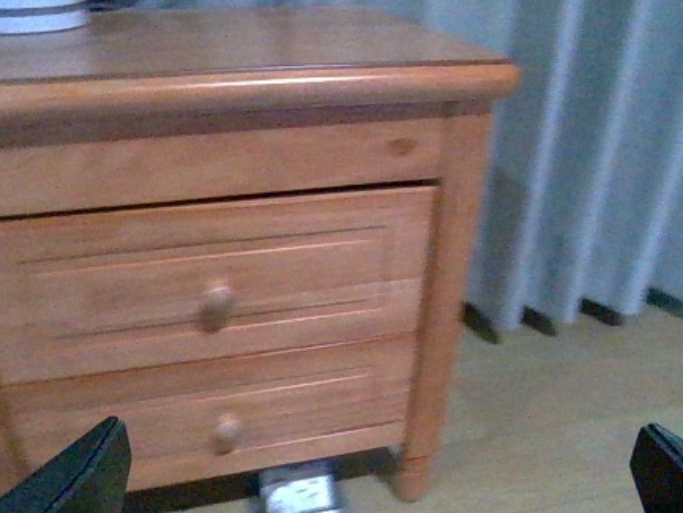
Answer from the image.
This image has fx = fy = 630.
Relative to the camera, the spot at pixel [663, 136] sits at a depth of 0.94 meters.
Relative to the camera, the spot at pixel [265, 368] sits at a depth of 0.55 meters.
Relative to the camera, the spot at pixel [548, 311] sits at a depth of 1.04 meters.
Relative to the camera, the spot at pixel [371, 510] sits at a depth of 0.70 meters.
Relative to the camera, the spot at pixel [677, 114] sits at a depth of 0.92 meters.
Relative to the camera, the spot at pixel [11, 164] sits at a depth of 0.41 meters.
